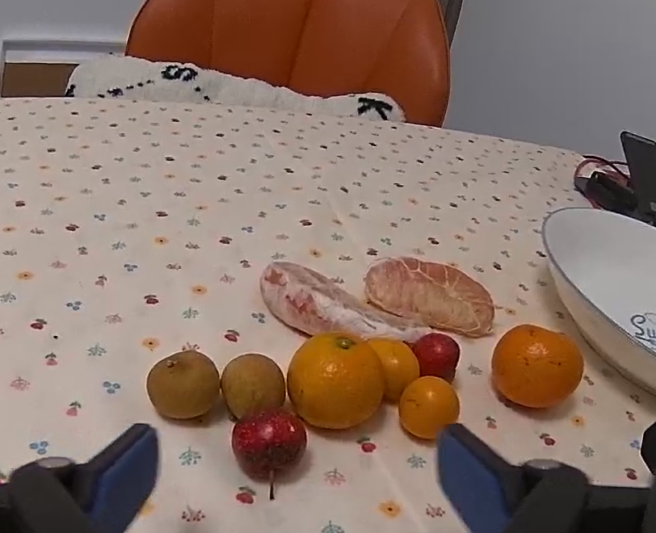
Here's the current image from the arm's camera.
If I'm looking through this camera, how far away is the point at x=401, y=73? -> 816 millimetres
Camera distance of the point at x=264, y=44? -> 866 millimetres
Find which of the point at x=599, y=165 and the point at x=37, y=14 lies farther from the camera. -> The point at x=37, y=14
